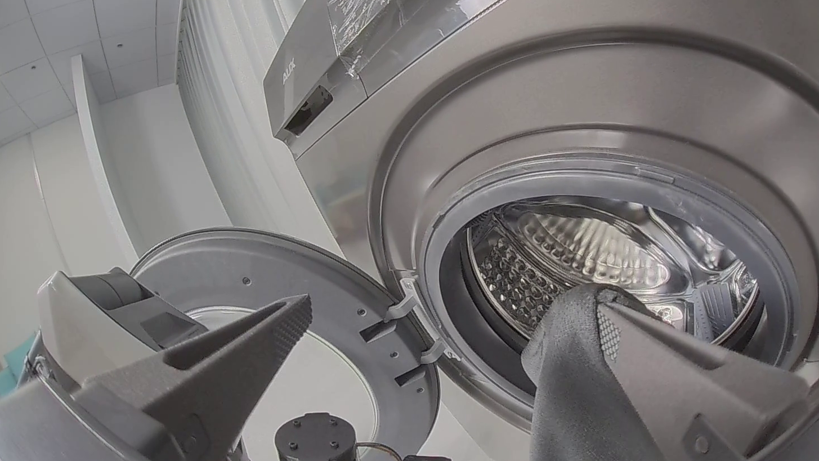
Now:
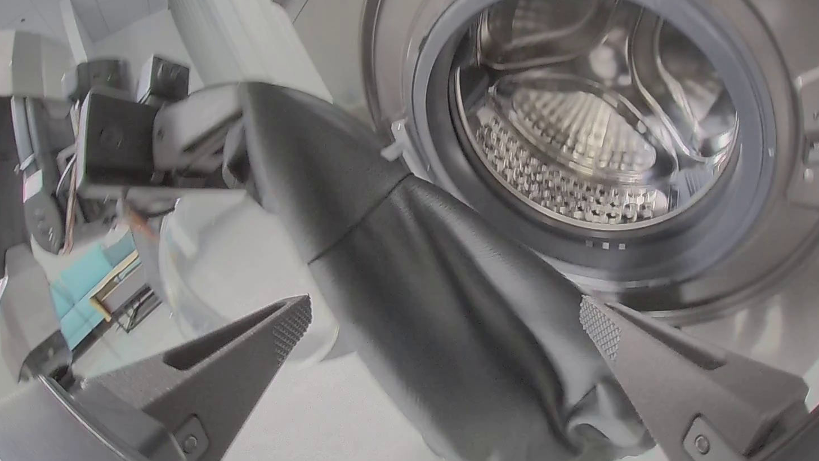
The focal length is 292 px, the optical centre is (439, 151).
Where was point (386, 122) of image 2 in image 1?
[395, 274]
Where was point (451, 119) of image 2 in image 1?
[463, 272]
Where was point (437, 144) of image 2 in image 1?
[446, 300]
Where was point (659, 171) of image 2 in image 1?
[673, 287]
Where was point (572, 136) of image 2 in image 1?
[583, 259]
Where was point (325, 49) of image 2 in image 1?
[330, 196]
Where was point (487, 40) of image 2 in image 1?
hidden
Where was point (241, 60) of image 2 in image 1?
[243, 148]
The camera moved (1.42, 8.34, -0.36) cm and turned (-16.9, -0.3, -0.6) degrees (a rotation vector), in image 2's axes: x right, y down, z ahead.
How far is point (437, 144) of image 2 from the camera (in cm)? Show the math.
Match in image 1: (446, 300)
Lens distortion: too large to triangulate
Estimated depth: about 34.3 cm
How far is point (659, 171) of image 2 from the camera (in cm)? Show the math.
Match in image 1: (673, 287)
Lens distortion: too large to triangulate
Estimated depth: about 47.0 cm
